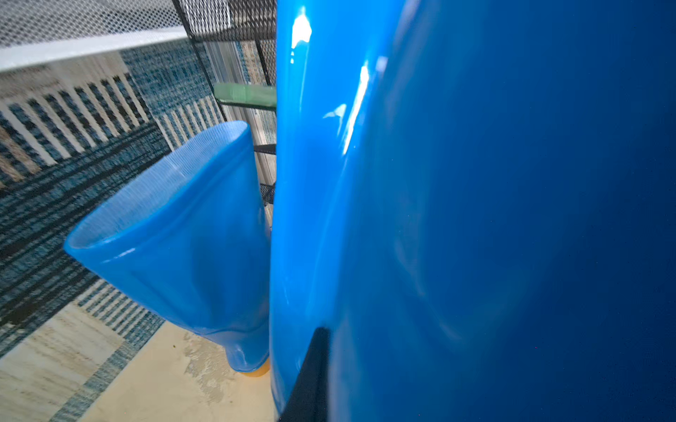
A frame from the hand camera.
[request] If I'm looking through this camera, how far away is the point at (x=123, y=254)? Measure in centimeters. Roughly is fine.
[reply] 14 centimeters.
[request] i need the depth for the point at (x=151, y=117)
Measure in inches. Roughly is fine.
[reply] 14 inches from the camera.
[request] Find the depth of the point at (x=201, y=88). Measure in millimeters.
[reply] Its depth is about 419 millimeters.
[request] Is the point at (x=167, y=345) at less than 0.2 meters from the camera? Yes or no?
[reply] no
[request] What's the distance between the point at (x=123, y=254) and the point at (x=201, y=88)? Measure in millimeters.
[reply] Best guess: 374 millimeters.
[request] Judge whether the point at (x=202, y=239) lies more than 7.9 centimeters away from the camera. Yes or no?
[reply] yes
